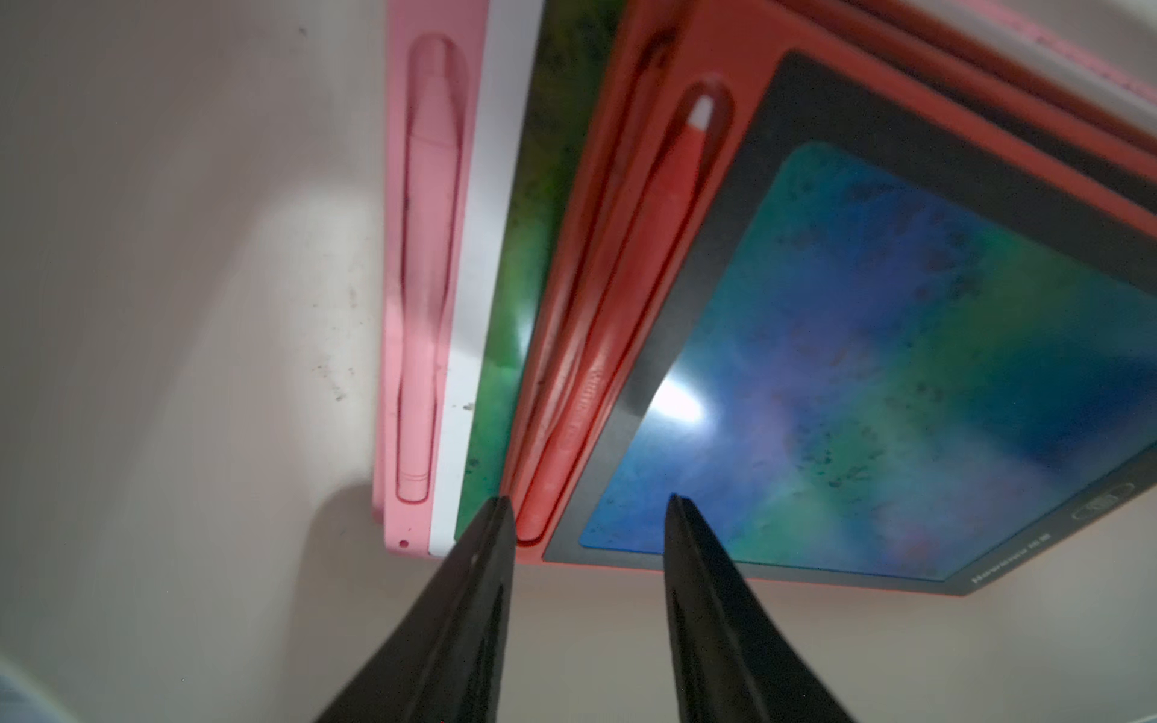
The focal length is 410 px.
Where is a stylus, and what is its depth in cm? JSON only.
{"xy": [669, 194], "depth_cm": 8.1}
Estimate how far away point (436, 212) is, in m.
0.09
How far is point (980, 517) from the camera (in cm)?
15.8
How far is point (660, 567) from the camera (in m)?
0.17
